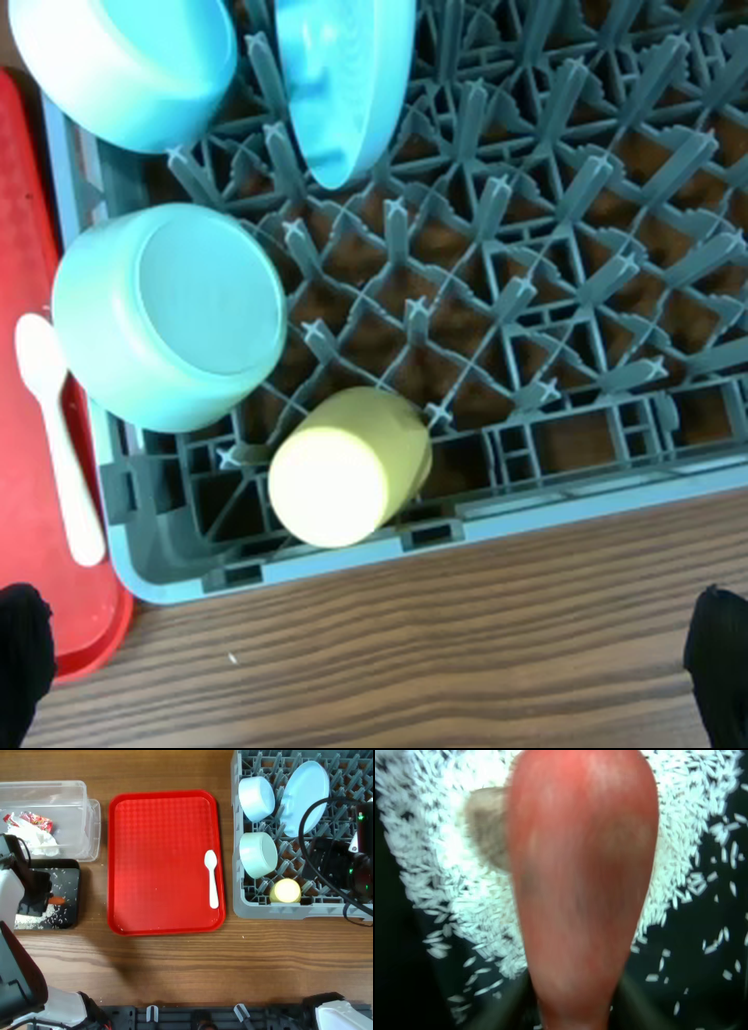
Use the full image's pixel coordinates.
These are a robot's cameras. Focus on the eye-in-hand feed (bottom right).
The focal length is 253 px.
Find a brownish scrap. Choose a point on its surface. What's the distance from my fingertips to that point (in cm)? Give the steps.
Where the fingertips would meet: at (572, 979), depth ~ 9.5 cm
Brownish scrap: at (485, 824), depth ~ 10.9 cm
Ahead = object depth - fingertip depth = 10.9 - 9.5 = 1.4 cm
Right of the fingertips ~ -3.8 cm
Down from the fingertips ~ -6.2 cm
Distance = sqrt(ahead**2 + right**2 + down**2) = sqrt(1.4**2 + (-3.8)**2 + (-6.2)**2) = 7.4 cm
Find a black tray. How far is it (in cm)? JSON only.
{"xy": [723, 921], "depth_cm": 13.2}
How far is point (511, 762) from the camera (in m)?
0.103
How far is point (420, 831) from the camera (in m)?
0.107
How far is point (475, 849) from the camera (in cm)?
11.2
